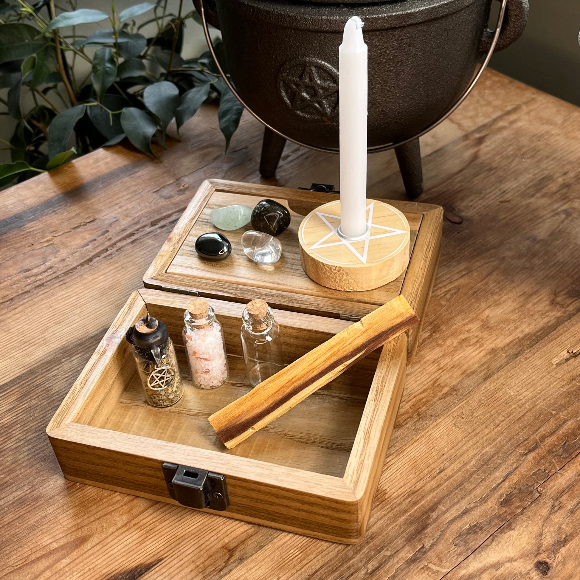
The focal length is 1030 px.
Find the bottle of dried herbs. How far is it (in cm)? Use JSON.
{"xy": [155, 362], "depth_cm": 44.2}
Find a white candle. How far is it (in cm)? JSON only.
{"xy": [354, 129], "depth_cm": 42.9}
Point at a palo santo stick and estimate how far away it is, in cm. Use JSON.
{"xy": [310, 372], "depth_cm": 43.3}
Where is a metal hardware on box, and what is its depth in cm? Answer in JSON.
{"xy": [196, 487], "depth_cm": 40.3}
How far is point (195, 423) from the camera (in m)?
0.452
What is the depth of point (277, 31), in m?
0.471
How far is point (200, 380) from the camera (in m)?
0.465
